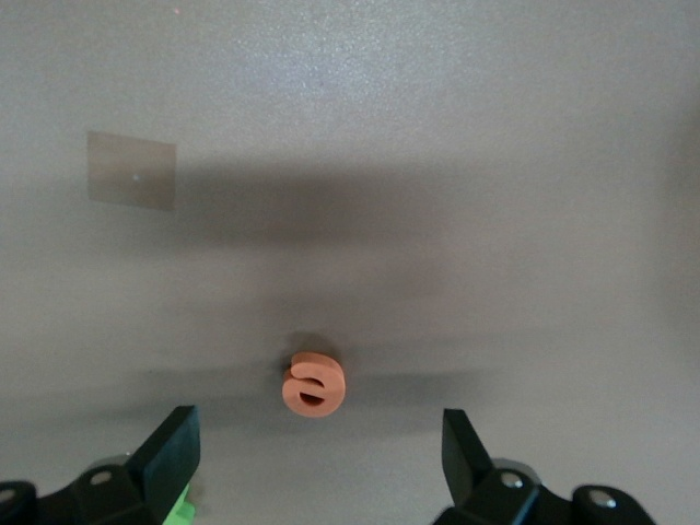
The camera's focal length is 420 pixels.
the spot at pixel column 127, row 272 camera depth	16 cm
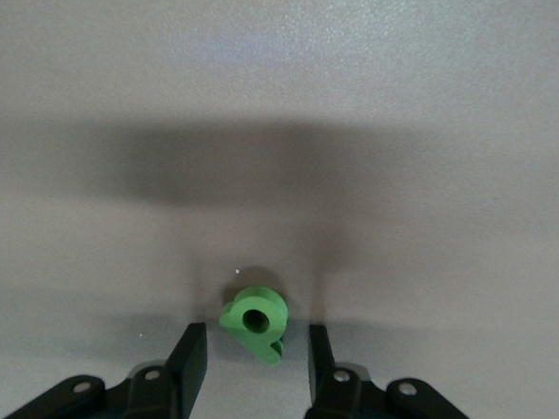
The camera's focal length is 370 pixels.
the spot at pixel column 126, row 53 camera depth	13 cm
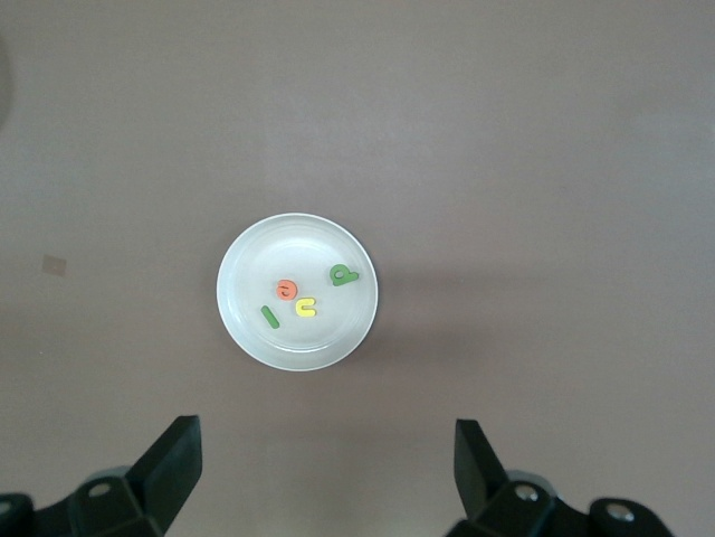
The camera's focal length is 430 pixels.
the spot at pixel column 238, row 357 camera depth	57 cm
